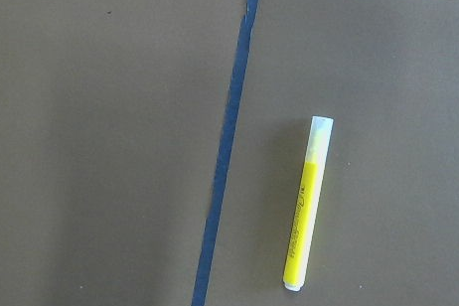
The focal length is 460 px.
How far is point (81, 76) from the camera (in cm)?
36.5
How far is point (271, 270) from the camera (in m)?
0.358
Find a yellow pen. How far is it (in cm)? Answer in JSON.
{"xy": [322, 124], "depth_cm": 34.6}
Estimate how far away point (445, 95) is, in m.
0.352
